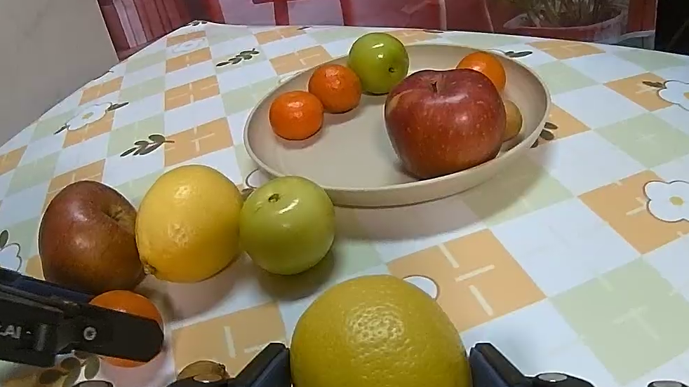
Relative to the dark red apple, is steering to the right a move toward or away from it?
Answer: away from
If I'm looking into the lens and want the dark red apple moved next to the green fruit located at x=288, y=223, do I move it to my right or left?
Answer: left
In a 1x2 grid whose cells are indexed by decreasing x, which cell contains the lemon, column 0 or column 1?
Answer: column 1
